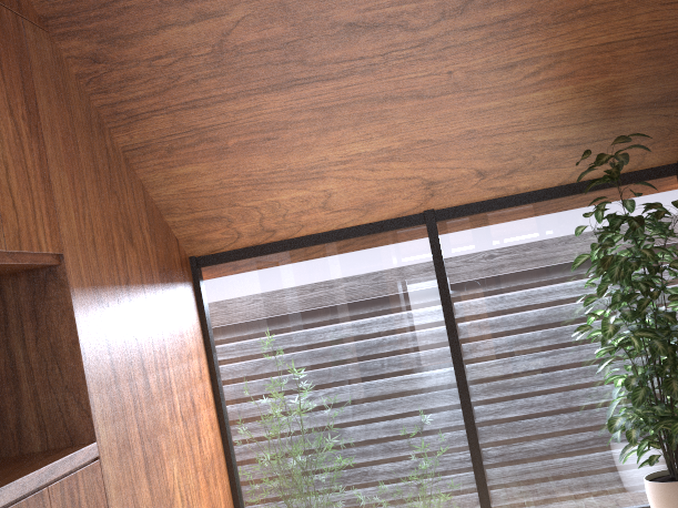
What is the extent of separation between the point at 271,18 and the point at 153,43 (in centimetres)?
45

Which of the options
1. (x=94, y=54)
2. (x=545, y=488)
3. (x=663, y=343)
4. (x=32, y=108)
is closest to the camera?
(x=32, y=108)

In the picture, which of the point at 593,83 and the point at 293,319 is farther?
the point at 293,319

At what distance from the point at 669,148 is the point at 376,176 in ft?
4.34

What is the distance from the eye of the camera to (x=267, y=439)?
15.8 ft

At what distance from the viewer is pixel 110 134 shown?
400cm

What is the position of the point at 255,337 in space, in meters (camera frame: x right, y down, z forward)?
(-0.41, 0.41, 4.83)

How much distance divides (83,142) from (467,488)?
242cm

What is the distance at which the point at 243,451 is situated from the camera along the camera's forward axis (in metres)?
4.83

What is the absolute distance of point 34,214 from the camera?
10.2 feet

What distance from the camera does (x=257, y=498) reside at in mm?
4816

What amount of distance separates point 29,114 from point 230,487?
2.31 metres

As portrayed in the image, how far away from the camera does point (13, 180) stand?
2994 mm

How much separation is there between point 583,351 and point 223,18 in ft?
7.56

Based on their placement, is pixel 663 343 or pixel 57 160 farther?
pixel 663 343

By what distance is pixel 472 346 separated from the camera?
4.71m

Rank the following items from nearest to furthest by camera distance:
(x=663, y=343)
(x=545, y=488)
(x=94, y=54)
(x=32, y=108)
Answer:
(x=32, y=108) < (x=94, y=54) < (x=663, y=343) < (x=545, y=488)

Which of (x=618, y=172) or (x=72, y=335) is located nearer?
(x=72, y=335)

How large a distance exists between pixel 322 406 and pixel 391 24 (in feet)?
6.43

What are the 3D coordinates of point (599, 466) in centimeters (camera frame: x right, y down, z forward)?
(121, 99, 463)

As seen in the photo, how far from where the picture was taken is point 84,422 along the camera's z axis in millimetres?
3258

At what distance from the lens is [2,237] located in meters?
2.84

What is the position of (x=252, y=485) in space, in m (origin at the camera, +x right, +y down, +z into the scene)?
(-0.43, 1.14, 4.82)
